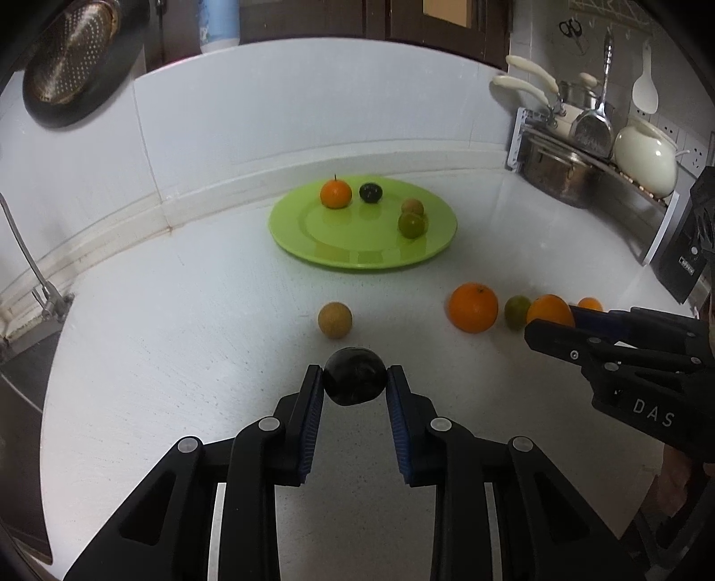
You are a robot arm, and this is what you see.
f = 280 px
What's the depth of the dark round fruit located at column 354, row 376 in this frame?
10.9 centimeters from the camera.
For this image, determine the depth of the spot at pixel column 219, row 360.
I'd say 18.8 centimeters.
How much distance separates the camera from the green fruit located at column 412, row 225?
Roughly 27.4 centimeters.
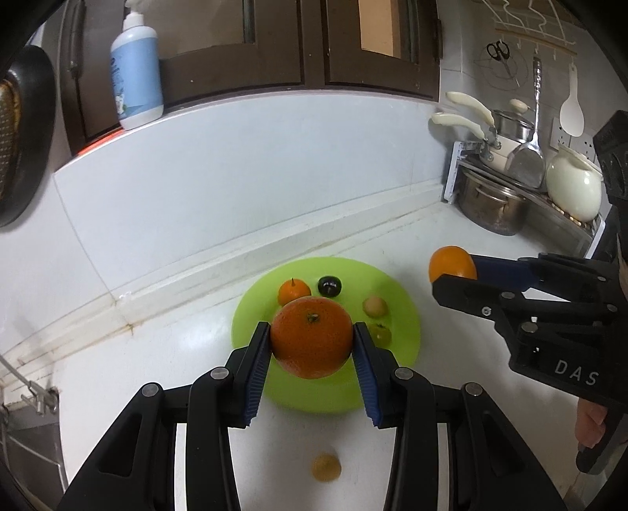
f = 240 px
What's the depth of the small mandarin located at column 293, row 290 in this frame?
28.0 centimeters from the camera.
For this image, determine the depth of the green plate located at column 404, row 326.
I'd say 25.7 centimeters.
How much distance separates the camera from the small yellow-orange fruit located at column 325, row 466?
Roughly 14.4 centimeters.
